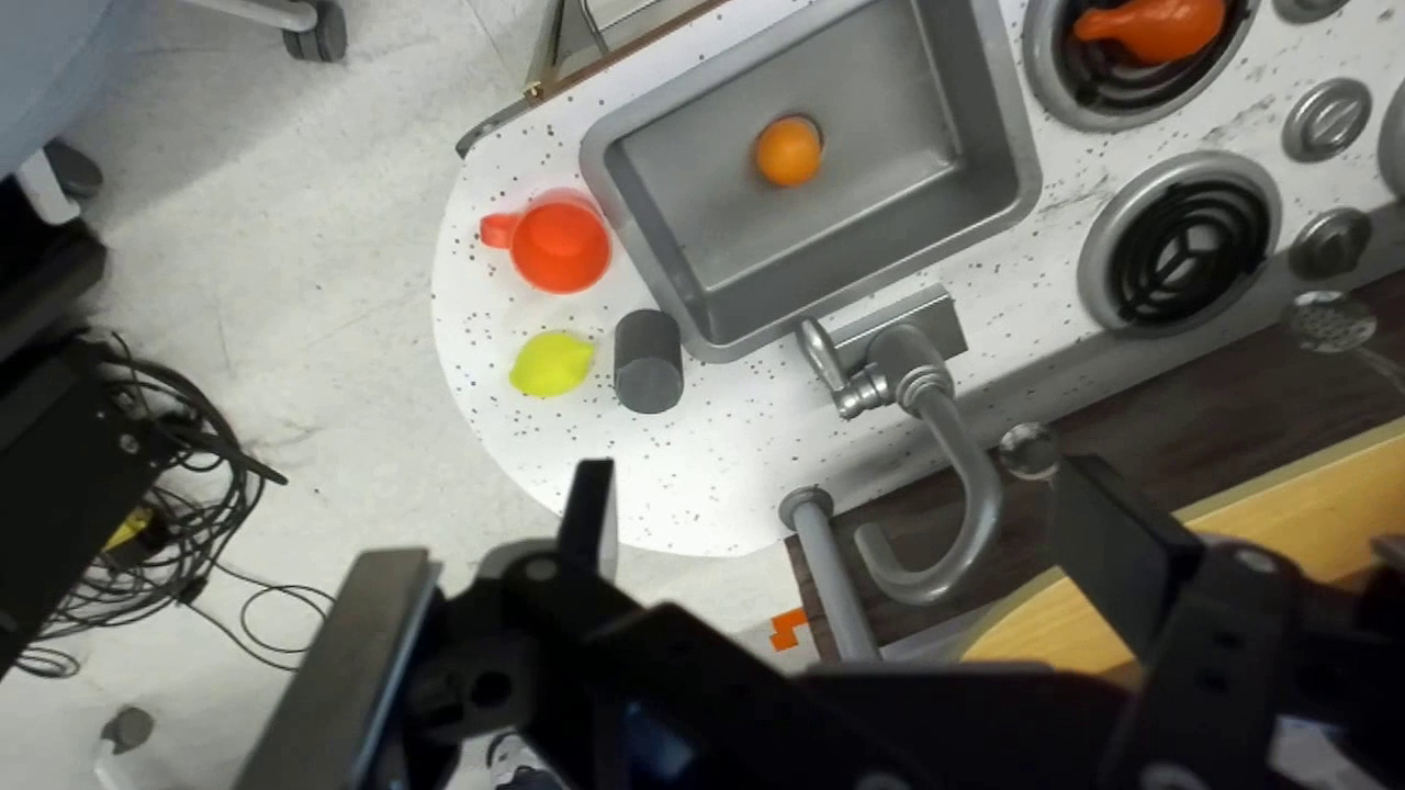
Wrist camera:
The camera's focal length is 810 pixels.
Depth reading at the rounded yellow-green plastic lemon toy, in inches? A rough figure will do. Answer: I'd say 21 inches.
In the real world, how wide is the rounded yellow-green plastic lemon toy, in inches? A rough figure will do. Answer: Around 2 inches, I'd say.
